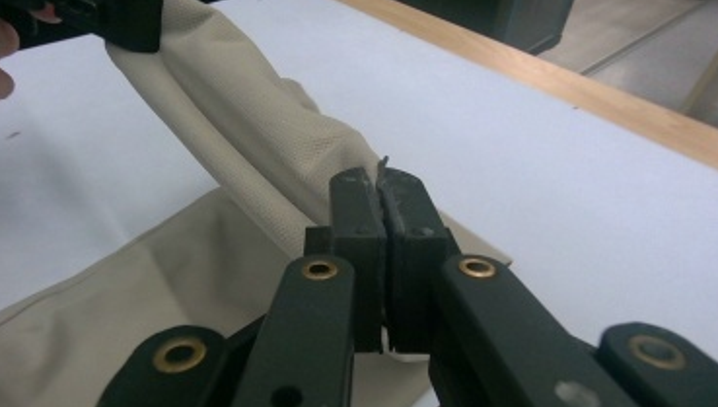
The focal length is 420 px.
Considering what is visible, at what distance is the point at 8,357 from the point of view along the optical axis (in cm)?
18.6

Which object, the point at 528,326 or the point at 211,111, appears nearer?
the point at 528,326

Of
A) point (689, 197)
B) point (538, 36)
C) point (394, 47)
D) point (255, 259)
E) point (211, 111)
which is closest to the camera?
point (211, 111)

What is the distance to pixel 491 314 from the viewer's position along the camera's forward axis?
0.061 meters

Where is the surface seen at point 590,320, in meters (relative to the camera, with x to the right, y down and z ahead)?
(0.116, 0.059, 0.214)

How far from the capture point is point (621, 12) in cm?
248.7

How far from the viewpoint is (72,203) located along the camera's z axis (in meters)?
0.260

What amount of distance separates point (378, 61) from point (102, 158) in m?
0.256

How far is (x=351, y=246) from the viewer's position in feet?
0.270

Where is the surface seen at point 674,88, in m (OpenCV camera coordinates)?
(1.328, -0.484, 1.841)

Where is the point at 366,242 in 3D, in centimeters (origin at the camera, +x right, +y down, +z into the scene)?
(0.1, 0.8, 8.3)

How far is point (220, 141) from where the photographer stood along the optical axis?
16.4cm

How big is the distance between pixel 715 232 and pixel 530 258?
0.121 m

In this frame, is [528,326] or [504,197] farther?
[504,197]

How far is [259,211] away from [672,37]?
9.092 feet

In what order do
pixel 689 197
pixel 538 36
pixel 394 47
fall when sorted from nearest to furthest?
pixel 689 197, pixel 394 47, pixel 538 36

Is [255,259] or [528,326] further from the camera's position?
[255,259]

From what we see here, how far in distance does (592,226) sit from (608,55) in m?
2.193

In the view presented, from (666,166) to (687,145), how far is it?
8.1 cm

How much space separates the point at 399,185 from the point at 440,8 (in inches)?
59.37

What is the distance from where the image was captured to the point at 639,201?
280 millimetres

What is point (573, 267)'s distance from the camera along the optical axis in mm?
238

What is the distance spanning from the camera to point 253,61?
166mm
